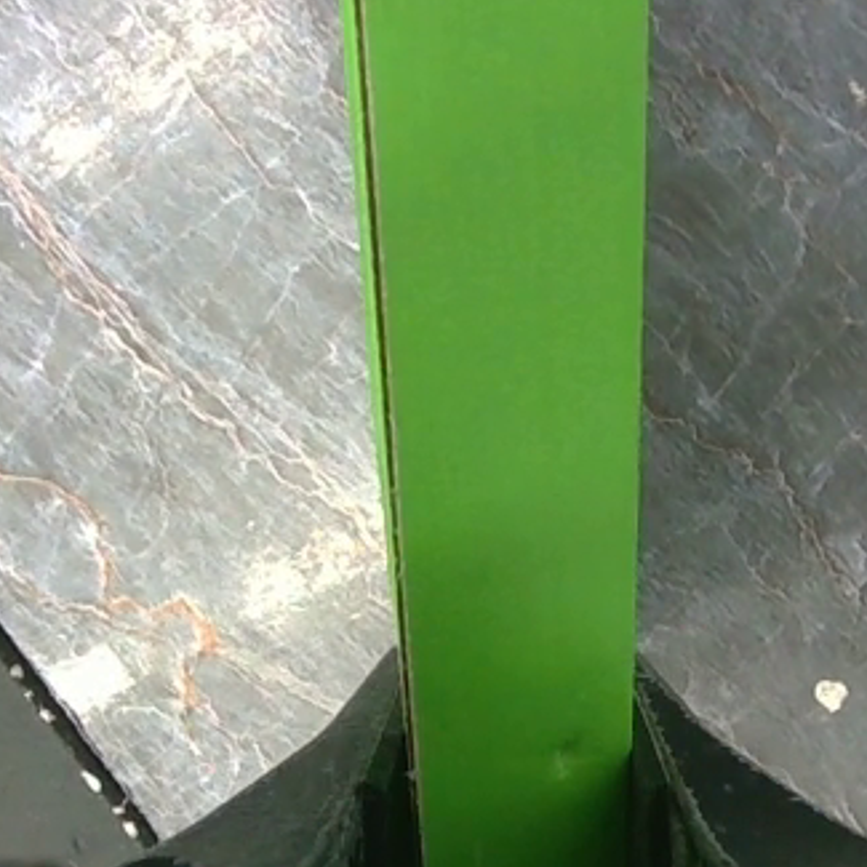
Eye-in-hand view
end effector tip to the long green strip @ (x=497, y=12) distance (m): 0.092
